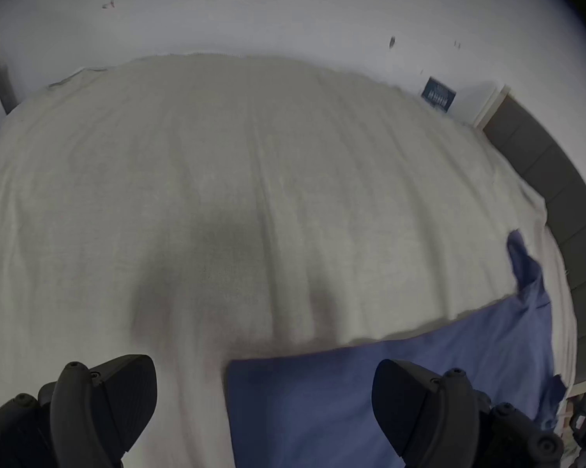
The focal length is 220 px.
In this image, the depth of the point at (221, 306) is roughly 0.138 m.
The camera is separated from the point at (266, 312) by 0.144 m.
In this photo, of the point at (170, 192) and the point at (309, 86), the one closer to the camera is the point at (170, 192).
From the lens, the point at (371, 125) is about 0.347 m away.
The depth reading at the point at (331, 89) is 0.418 m.
